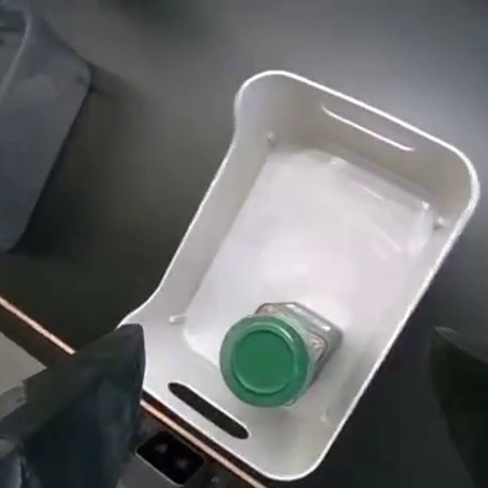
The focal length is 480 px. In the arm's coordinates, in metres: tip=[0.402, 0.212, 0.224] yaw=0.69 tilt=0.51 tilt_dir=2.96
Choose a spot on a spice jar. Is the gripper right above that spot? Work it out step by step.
Spice jar: pixel (268, 357)
Going straight down, the gripper lands at: (374, 302)
Offset right in the picture ≈ -0.038 m
Offset up in the picture ≈ -0.021 m
Picture right, in the arm's axes = (cos(yaw), sin(yaw)) = (cos(0.69), sin(0.69)) = (0.771, 0.637)
Picture up, in the arm's axes = (-sin(yaw), cos(yaw)) = (-0.637, 0.771)
Move = offset right × picture right + offset up × picture up = -0.038 × (0.771, 0.637) + (-0.021) × (-0.637, 0.771) = (-0.016, -0.040) m
New position = tip + move = (0.402, 0.212) + (-0.016, -0.040) = (0.386, 0.172) m
Length of the move = √((-0.016)² + (-0.040)²) = 0.043 m
Lined up (within 0.02 m)? 0.043 ≥ 0.02, so no
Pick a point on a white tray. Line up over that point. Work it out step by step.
White tray: pixel (434, 160)
Going straight down, the gripper lands at: (374, 302)
Offset right in the picture ≈ 0.037 m
Offset up in the picture ≈ 0.079 m
Picture right, in the arm's axes = (cos(yaw), sin(yaw)) = (cos(0.69), sin(0.69)) = (0.771, 0.637)
Picture up, in the arm's axes = (-sin(yaw), cos(yaw)) = (-0.637, 0.771)
Move = offset right × picture right + offset up × picture up = 0.037 × (0.771, 0.637) + 0.079 × (-0.637, 0.771) = (-0.022, 0.084) m
New position = tip + move = (0.402, 0.212) + (-0.022, 0.084) = (0.380, 0.296) m
Length of the move = √((-0.022)² + 0.084²) = 0.087 m
Lined up before the move (within 0.02 m)? 0.087 ≥ 0.02, so no
